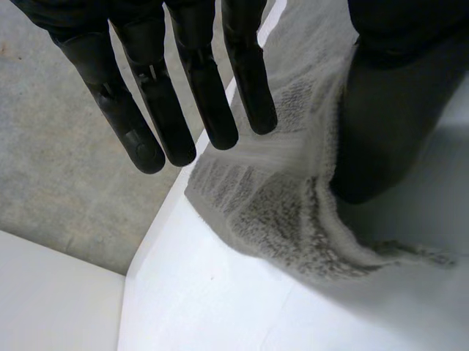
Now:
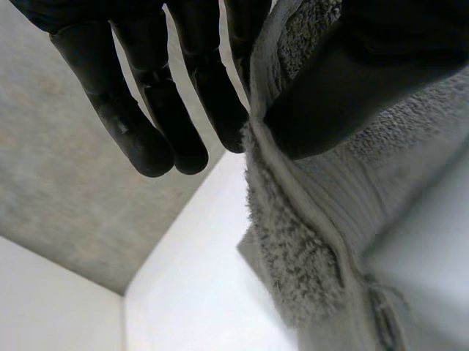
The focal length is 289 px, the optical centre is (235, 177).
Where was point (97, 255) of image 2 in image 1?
[91, 235]
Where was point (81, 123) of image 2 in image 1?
[48, 91]
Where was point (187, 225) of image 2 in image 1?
[179, 191]
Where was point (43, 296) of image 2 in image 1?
[26, 281]
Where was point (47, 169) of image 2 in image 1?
[20, 146]
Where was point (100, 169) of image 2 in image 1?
[78, 140]
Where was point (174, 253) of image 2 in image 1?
[164, 223]
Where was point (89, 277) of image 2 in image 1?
[87, 258]
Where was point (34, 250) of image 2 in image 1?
[22, 235]
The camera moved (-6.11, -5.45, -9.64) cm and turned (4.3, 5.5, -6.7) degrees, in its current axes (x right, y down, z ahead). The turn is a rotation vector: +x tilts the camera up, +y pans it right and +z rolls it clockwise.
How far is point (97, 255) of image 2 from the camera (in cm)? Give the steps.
In image 1: (91, 235)
Lens distortion: small
Corrected for the turn = (91, 235) rotated by (-4.3, -5.5, 6.7) degrees = (44, 242)
Parallax in x = 44 - 97 = -53 px
Pixels from centre = 44 - 235 = -191 px
Depth = (focal length * move right - pixels from centre * move ahead) / parallax = (289 * (-6.11) - (-191) * (-9.64)) / (-53) = (-1765.79 - 1841.24) / (-53) = -3607.03 / (-53) = 68.1 cm
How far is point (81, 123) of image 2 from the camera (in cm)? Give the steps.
In image 1: (48, 91)
Lens distortion: small
Corrected for the turn = (48, 91) rotated by (-4.3, -5.5, 6.7) degrees = (22, 85)
Parallax in x = 22 - 81 = -59 px
Pixels from centre = 22 - 235 = -213 px
Depth = (focal length * move right - pixels from centre * move ahead) / parallax = (289 * (-6.11) - (-213) * (-9.64)) / (-59) = (-1765.79 - 2053.32) / (-59) = -3819.11 / (-59) = 64.7 cm
